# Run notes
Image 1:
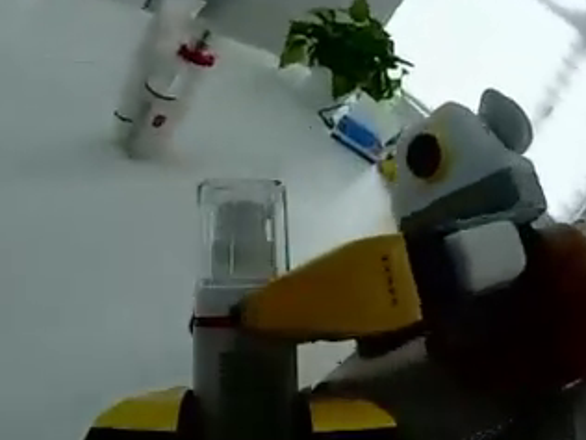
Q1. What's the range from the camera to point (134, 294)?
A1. The distance from the camera to point (134, 294) comes out to 27.0 cm.

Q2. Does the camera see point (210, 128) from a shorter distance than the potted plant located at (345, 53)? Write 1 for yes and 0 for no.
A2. 1

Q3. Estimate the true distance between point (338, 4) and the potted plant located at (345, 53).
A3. The estimated distance from the potted plant located at (345, 53) to point (338, 4) is 186.9 cm.

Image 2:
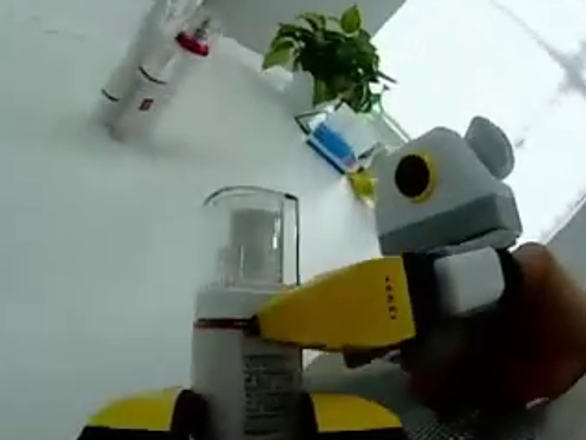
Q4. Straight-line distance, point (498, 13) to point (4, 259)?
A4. Between point (498, 13) and point (4, 259), the distance is 296.3 cm.

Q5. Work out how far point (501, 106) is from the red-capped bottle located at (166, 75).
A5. The 3D distance between point (501, 106) and the red-capped bottle located at (166, 75) comes to 253.4 cm.

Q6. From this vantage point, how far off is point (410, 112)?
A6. The distance from the camera to point (410, 112) comes out to 256.4 cm.

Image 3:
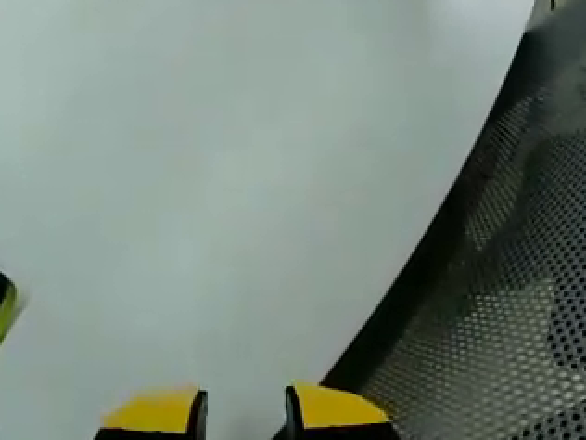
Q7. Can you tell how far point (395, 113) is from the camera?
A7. The range from the camera to point (395, 113) is 18.9 cm.

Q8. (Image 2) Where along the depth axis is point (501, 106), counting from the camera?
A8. Looking through the camera, point (501, 106) is about 229.0 cm away.

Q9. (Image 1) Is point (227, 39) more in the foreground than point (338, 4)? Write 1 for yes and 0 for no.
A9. 1

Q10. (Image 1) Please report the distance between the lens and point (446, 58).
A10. Point (446, 58) has a depth from the camera of 237.4 cm.

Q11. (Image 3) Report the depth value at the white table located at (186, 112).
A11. The white table located at (186, 112) is at a depth of 19.4 cm.

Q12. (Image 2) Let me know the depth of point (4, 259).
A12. Relative to the camera, point (4, 259) sits at a depth of 19.7 cm.

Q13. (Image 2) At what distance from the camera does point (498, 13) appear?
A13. Point (498, 13) is at a depth of 219.7 cm.

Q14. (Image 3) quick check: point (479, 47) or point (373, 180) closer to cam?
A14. Comparing point (479, 47) with point (373, 180), the nearer to the camera is point (373, 180).

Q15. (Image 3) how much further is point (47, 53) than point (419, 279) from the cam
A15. Along the depth axis, point (47, 53) lies beyond point (419, 279) by 6.5 cm.

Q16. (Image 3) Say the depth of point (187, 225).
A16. The depth of point (187, 225) is 16.6 cm.

